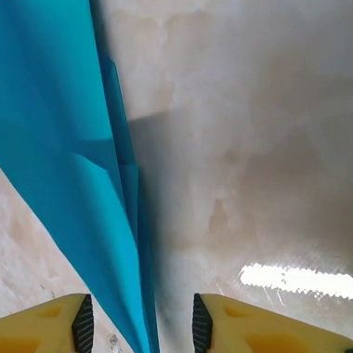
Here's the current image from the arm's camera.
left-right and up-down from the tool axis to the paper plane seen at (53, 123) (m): 0.039 left / 0.022 up
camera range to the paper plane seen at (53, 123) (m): 0.161
